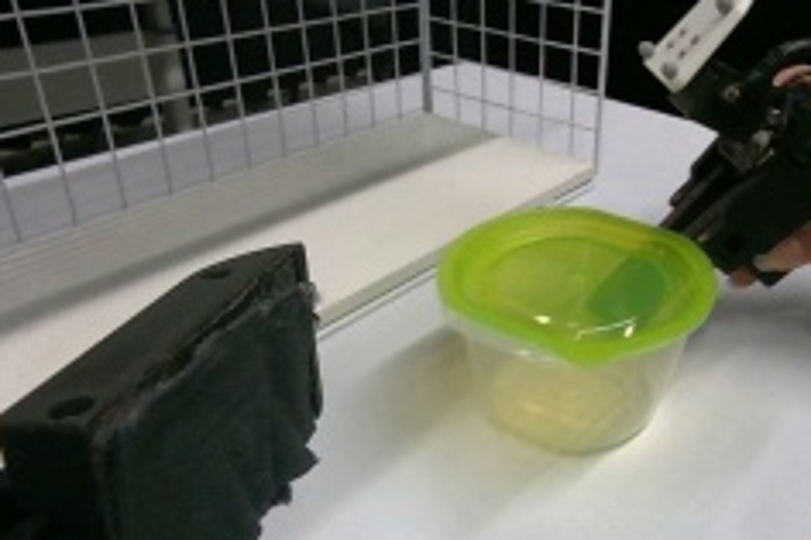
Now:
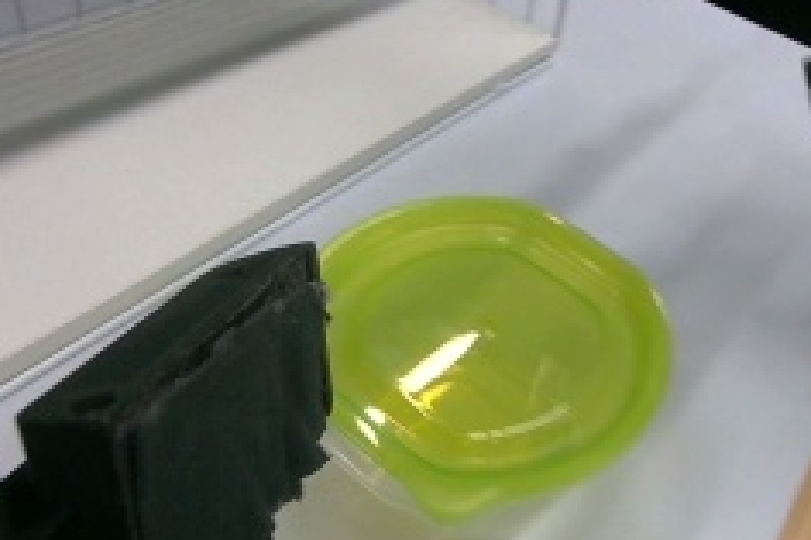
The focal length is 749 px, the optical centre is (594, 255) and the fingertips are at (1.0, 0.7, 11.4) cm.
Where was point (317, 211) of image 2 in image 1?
[392, 304]
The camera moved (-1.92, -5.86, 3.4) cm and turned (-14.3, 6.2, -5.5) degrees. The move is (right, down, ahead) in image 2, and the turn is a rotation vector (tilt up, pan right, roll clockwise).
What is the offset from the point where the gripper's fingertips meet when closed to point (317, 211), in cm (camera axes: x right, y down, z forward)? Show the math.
Same point in image 1: (392, 304)
Lens distortion: small
Corrected for the turn = (392, 304) rotated by (14.3, -6.2, 5.5) degrees = (302, 89)
Parallax in y = 89 - 211 = -122 px
Pixels from centre = 89 - 255 = -166 px
Depth = (focal length × move down - pixels from centre × move ahead) / parallax = (749 × (-5.86) - (-166) × 3.4) / (-122) = (-4389.14 - (-564.4)) / (-122) = -3824.74 / (-122) = 31.4 cm
Right of the camera = (x - centre x) × depth / focal length = (317 - 594) × 31.4 / 749 = -11.6 cm
Down from the camera = (y - centre y) × depth / focal length = (211 - 255) × 31.4 / 749 = -1.8 cm
From the fingertips = (right, down, depth) - fingertips = (-11.6, -1.8, 31.4) - (1.0, 0.7, 11.4) = (-12.6, -2.5, 20.0) cm
Between the fingers? no
